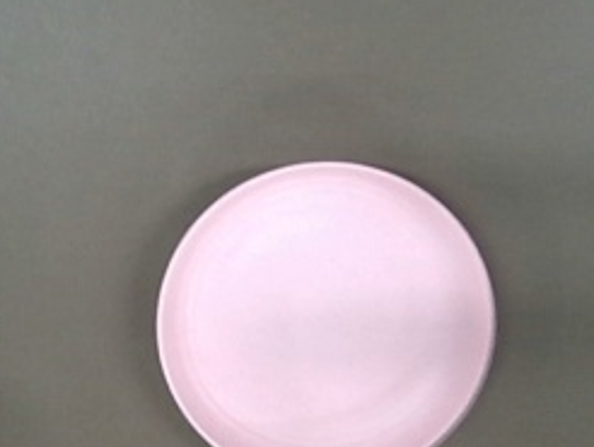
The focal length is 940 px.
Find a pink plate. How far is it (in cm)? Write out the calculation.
Pixel: (324, 312)
Opposite edges: (158, 323), (493, 323)
Size in pixels = 493 - 158 = 335 px
Physical size ≈ 20.5 cm
Distance from the camera = focal length · physical size / size in pixels = 940 · 20.5 / 335 = 57.5 cm
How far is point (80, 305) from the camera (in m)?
0.583
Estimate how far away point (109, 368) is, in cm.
59.0
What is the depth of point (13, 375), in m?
0.591
